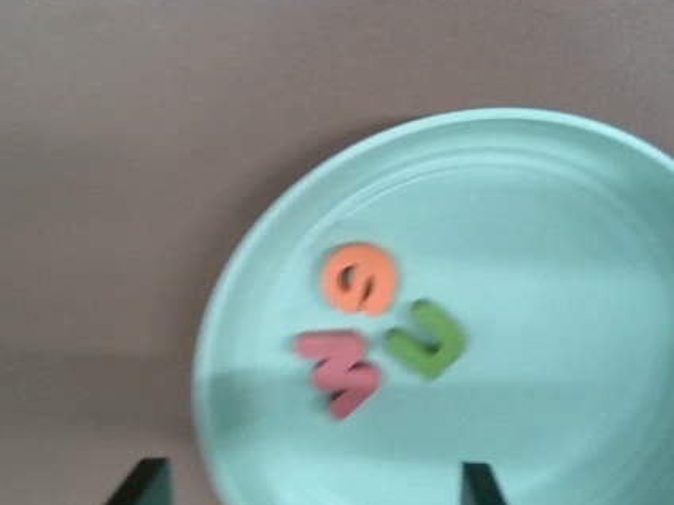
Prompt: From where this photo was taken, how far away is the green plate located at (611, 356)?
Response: The camera is separated from the green plate located at (611, 356) by 22.9 centimetres.

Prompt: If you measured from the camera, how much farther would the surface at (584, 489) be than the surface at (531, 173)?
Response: Compared with the surface at (531, 173), the surface at (584, 489) is farther from the lens by 3.7 centimetres.

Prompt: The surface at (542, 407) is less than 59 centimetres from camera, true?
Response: Yes.

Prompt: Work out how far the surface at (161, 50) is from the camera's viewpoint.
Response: The photo places the surface at (161, 50) at a depth of 20.7 centimetres.

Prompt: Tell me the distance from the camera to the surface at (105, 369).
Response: The surface at (105, 369) is at a depth of 23.9 centimetres.

